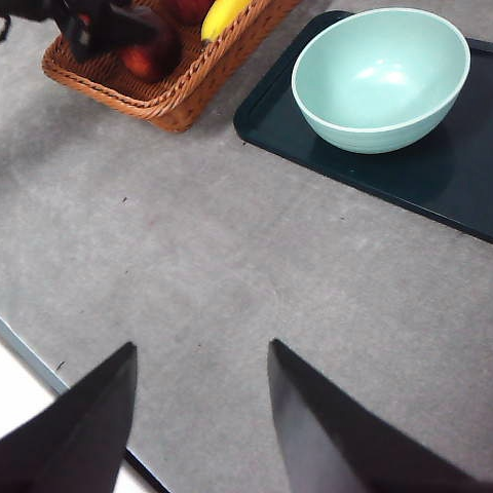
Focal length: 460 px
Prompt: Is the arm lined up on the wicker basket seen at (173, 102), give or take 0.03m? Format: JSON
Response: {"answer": false}

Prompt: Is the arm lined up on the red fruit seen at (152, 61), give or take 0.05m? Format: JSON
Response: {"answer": false}

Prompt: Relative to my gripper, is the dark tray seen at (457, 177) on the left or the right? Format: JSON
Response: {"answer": "right"}

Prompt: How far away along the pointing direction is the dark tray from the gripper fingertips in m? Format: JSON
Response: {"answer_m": 0.225}

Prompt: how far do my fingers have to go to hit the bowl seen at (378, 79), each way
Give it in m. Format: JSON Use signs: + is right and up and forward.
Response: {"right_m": 0.148, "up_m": 0.061, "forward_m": 0.307}

